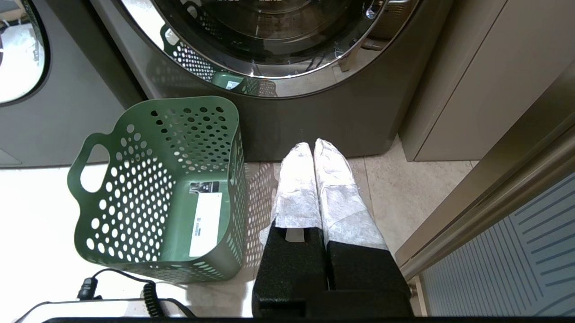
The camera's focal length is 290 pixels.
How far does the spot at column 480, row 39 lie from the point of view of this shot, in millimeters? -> 548 mm.
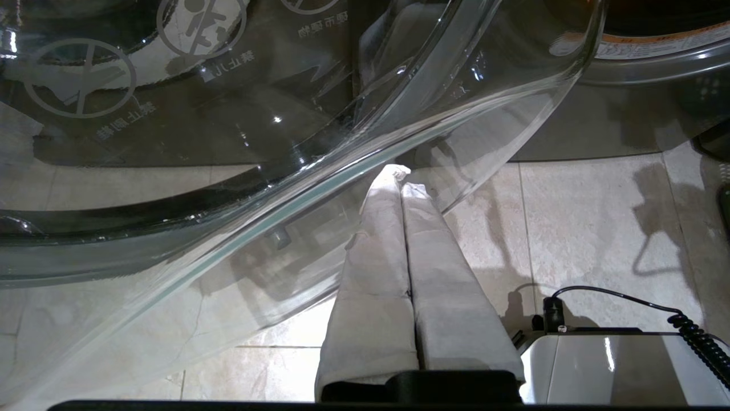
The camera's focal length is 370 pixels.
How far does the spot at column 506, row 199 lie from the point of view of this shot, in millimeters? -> 797 mm.
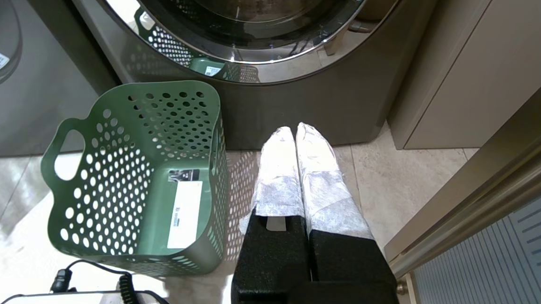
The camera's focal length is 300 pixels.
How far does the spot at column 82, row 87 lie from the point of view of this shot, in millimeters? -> 730 mm.
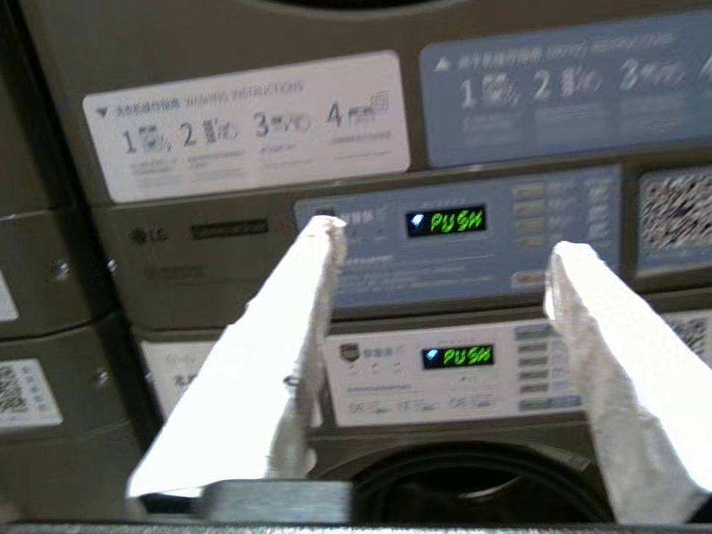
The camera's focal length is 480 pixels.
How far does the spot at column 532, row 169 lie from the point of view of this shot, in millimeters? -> 388 mm.
